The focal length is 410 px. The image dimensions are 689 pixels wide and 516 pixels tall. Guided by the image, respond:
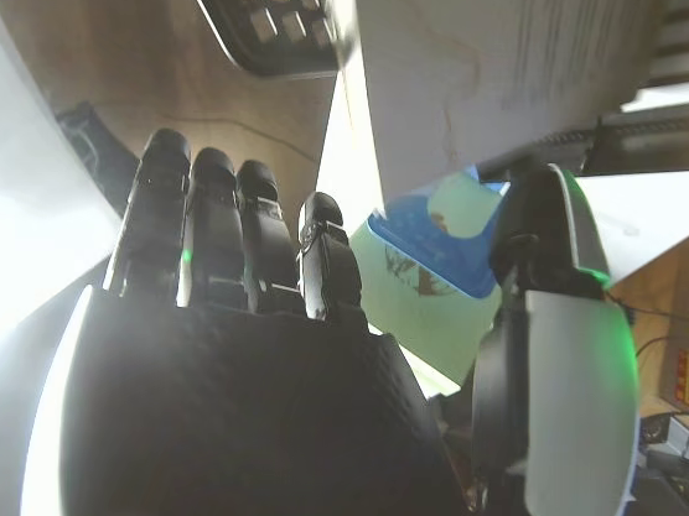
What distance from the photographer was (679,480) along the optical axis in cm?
57.4

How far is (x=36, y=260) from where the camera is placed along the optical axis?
79.1 cm

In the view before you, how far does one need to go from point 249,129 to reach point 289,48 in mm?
703

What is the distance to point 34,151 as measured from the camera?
67.3cm

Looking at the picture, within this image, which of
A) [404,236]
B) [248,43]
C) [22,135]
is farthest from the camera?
[22,135]

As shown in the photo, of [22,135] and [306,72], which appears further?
[22,135]

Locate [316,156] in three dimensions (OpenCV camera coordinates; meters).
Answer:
(-0.059, -0.214, 0.884)

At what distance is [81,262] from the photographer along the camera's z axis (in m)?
0.864

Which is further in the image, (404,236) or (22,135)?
(22,135)

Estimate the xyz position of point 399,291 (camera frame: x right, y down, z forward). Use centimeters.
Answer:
(5.4, 3.3, 40.3)

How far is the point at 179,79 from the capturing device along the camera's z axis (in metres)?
0.886

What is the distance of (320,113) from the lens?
821mm

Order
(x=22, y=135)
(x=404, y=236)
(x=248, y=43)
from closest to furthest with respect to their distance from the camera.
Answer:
(x=248, y=43) < (x=404, y=236) < (x=22, y=135)

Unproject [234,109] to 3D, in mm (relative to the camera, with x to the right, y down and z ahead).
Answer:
(-231, -312, 881)

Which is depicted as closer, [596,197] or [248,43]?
[248,43]

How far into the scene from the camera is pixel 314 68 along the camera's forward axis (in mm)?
240

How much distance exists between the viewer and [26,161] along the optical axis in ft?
2.218

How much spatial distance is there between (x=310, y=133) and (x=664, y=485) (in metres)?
0.851

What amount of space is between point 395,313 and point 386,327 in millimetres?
17

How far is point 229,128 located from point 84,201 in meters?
0.326

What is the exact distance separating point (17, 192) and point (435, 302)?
730 millimetres

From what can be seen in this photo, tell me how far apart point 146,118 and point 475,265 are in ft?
2.831

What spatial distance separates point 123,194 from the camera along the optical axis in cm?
87.7
